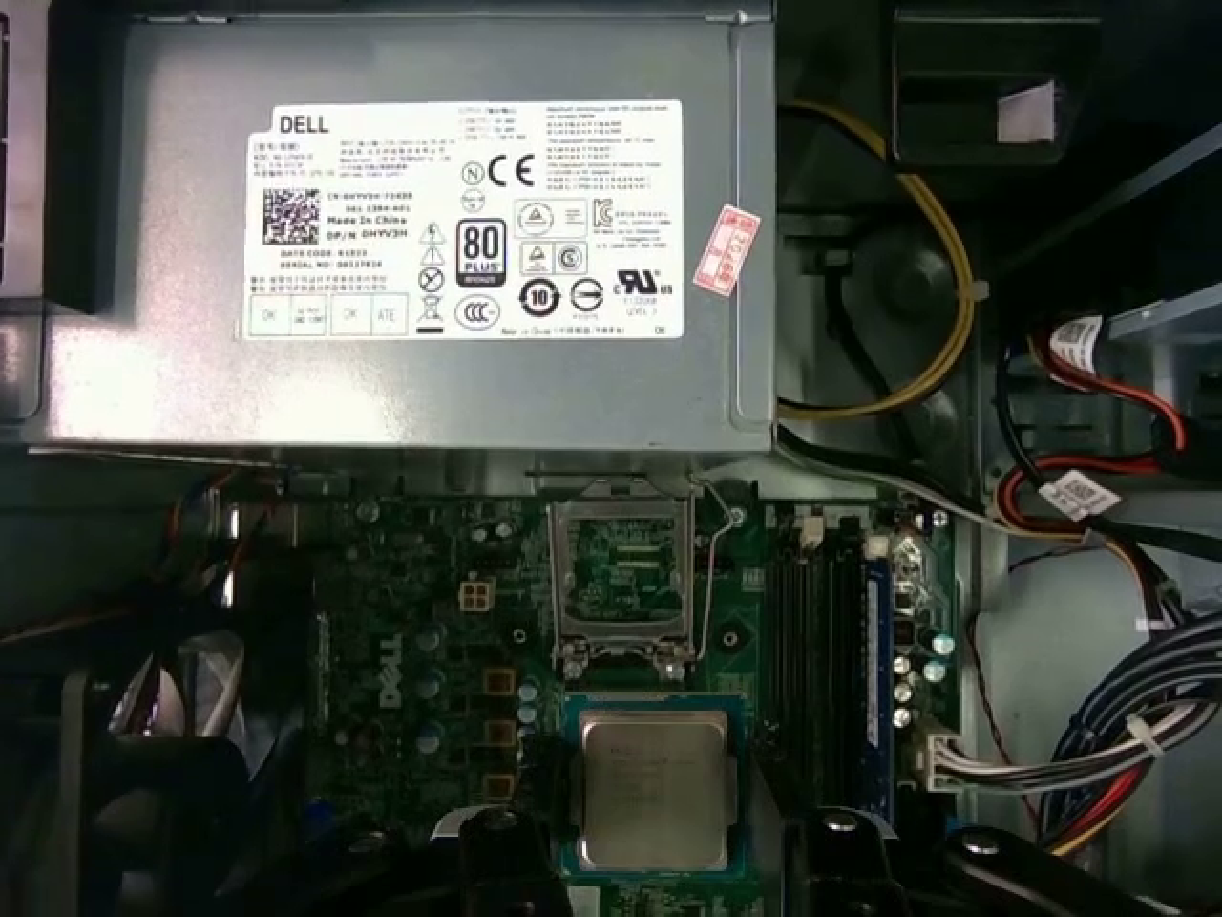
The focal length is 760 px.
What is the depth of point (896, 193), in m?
0.263
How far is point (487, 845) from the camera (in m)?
0.102
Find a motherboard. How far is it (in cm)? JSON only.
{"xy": [422, 652], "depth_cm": 27.1}
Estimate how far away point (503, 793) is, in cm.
26.3
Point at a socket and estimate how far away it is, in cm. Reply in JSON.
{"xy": [621, 575], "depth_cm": 27.1}
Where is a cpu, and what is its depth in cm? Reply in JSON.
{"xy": [653, 788], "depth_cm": 15.2}
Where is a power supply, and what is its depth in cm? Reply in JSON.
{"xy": [422, 230], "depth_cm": 13.2}
